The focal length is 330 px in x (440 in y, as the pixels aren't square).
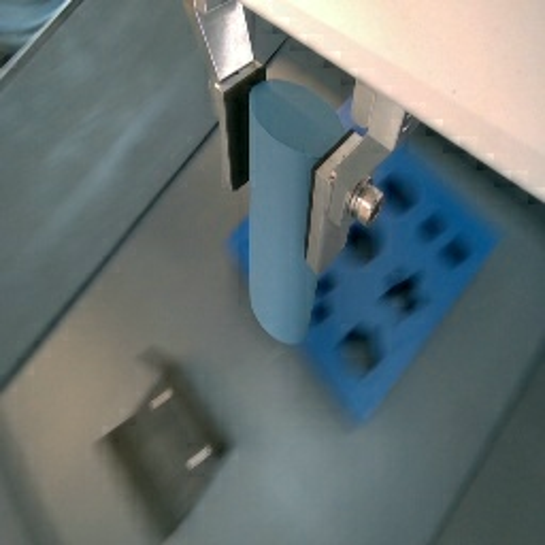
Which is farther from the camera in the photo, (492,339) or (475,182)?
(475,182)

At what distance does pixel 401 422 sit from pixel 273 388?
0.505 feet

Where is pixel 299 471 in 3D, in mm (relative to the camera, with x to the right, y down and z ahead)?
(39, 177, 391)

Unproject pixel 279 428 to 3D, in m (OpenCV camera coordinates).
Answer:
(0.017, 0.144, 0.406)

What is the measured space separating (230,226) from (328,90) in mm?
224

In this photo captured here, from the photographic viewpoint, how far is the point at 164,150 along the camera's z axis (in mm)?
506

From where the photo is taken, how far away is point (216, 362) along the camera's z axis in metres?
0.439

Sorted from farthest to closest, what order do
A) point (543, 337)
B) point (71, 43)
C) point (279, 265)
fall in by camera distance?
point (71, 43) → point (543, 337) → point (279, 265)

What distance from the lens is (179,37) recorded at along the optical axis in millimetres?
492

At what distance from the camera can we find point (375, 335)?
1.210 ft

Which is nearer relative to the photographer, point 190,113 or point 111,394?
point 111,394

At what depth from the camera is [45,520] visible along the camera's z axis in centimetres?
42.2

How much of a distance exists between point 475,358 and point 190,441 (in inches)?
13.89

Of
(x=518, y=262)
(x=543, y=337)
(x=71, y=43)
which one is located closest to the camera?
(x=543, y=337)

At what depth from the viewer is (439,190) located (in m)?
0.397

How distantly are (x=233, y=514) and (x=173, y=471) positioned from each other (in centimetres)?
8.2

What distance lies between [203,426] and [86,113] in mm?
359

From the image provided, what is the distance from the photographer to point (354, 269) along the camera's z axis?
39.0cm

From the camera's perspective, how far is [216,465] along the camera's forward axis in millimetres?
401

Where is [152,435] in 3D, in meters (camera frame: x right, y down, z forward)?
(-0.145, 0.156, 0.421)

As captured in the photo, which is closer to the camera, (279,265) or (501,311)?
(279,265)

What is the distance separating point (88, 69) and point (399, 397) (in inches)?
20.44

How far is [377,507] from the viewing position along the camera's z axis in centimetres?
36.9
